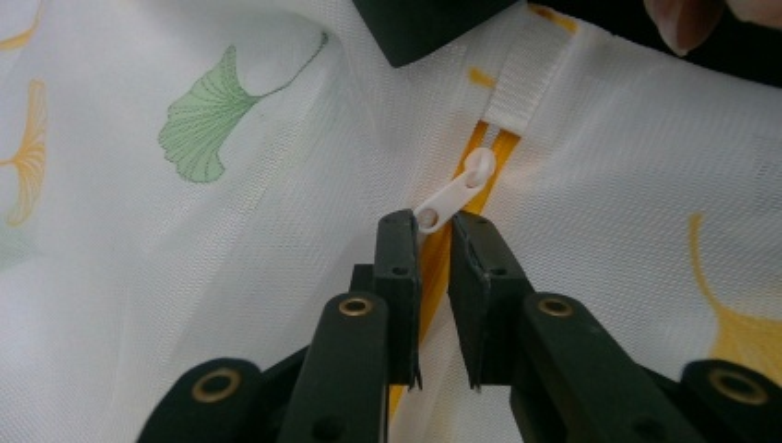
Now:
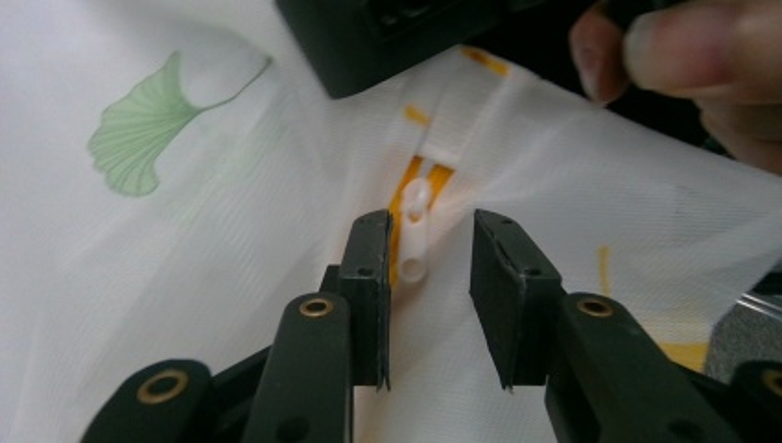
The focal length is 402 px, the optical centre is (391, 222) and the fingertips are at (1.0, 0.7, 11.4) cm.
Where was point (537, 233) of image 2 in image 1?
[616, 202]
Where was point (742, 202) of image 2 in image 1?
out of view
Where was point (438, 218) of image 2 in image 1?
[503, 189]
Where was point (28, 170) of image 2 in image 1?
[108, 166]
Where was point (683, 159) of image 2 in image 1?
[777, 110]
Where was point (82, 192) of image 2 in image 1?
[154, 185]
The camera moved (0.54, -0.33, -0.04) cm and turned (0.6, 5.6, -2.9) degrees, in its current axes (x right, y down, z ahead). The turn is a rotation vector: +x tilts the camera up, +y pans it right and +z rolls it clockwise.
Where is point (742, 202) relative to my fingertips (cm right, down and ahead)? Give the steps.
In image 1: out of view, so can't triangulate
Depth ≈ 10.7 cm
Right of the camera = (x − centre x) × depth / focal length = (742 − 391) × 10.7 / 402 = 9.3 cm
Down from the camera = (y − centre y) × depth / focal length = (202 − 222) × 10.7 / 402 = -0.5 cm
From the fingertips = (right, down, depth) − fingertips = (9.3, -0.5, 10.7) − (1.0, 0.7, 11.4) = (8.3, -1.2, -0.7) cm
Between the fingers? no
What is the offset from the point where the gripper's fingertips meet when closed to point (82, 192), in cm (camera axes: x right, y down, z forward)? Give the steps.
In image 1: (154, 185)
Lens distortion: small, but the shift is too small to rely on once the turn is undone
Depth ≈ 14.4 cm
Right of the camera = (x − centre x) × depth / focal length = (82 − 391) × 14.4 / 402 = -11.1 cm
Down from the camera = (y − centre y) × depth / focal length = (192 − 222) × 14.4 / 402 = -1.1 cm
From the fingertips = (right, down, depth) − fingertips = (-11.1, -1.1, 14.4) − (1.0, 0.7, 11.4) = (-12.1, -1.8, 3.0) cm
Between the fingers? no
